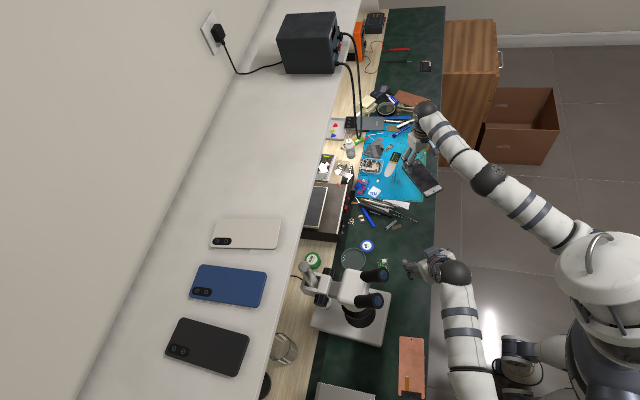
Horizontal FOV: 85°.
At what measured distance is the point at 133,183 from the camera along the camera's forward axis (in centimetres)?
76.2

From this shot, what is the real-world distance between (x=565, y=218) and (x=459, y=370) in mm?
470

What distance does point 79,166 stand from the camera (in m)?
0.636

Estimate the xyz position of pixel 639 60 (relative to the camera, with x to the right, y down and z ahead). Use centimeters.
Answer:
(214.2, -93.5, 235.7)

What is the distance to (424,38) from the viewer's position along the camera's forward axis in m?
1.703

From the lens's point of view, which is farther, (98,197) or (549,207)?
(549,207)

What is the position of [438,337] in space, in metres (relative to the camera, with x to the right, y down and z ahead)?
(0.566, 0.657, 1.680)

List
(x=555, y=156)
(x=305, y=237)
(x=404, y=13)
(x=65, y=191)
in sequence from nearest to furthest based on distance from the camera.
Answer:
(x=65, y=191)
(x=305, y=237)
(x=404, y=13)
(x=555, y=156)

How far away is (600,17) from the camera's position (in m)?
2.348

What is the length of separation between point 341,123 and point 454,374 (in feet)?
3.565

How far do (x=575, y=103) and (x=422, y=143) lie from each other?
1.817 meters

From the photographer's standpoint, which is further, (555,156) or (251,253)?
(555,156)

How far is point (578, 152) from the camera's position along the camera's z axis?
207.2 centimetres

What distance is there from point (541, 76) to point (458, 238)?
141.4 cm

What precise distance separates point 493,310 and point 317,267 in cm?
104.6

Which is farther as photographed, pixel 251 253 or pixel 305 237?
pixel 305 237

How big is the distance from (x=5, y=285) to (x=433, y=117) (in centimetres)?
98.3

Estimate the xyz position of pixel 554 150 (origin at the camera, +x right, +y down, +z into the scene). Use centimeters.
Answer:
(140.6, -29.7, 210.7)

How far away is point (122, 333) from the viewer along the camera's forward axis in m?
0.721

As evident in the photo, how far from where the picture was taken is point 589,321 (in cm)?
58.8

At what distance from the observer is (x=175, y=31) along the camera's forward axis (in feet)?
2.784

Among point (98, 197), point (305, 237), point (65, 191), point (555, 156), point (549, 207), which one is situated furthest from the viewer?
point (555, 156)

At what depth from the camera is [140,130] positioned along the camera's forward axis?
76.8cm
